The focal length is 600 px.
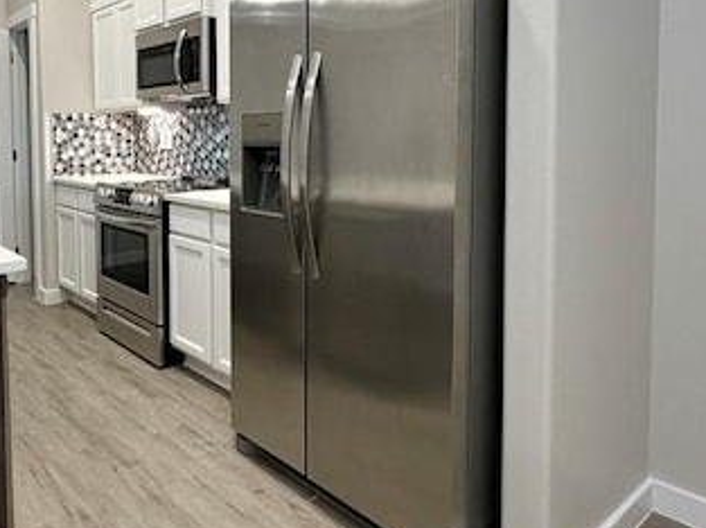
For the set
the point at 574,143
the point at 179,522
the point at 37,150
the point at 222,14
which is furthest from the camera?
the point at 37,150

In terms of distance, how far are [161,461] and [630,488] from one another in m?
1.58

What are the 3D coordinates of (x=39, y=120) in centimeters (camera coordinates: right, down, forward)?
(-236, -106, 402)

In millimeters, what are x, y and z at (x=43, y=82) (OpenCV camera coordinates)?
(-2292, -1334, 3934)

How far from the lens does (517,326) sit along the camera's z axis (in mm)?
1731

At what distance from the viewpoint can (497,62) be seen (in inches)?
66.0

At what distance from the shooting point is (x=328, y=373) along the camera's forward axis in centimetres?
202

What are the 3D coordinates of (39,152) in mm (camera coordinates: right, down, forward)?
(-2391, -836, 4114)

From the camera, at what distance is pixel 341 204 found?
1860 millimetres

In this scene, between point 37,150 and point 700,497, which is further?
point 37,150

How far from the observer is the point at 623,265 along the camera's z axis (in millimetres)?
2032

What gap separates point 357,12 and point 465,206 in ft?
2.09

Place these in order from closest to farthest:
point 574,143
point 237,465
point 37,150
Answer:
point 574,143, point 237,465, point 37,150

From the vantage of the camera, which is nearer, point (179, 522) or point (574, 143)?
point (574, 143)

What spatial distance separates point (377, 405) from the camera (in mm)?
1907

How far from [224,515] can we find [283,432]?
33 cm

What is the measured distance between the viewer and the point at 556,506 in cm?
182

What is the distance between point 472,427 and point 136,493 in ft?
3.84

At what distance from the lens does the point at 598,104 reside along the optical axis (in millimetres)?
1764

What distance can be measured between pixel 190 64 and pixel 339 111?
174 cm

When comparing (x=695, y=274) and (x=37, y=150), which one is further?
(x=37, y=150)

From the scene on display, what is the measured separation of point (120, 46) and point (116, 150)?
95cm

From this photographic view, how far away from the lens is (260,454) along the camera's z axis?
245 cm
